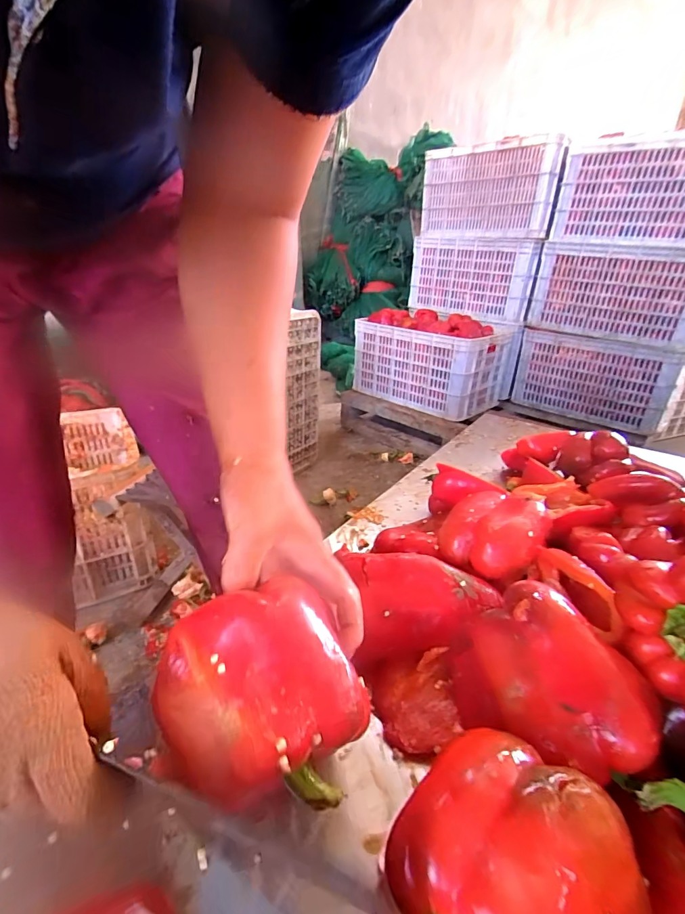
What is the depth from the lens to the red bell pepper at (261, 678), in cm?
22.5
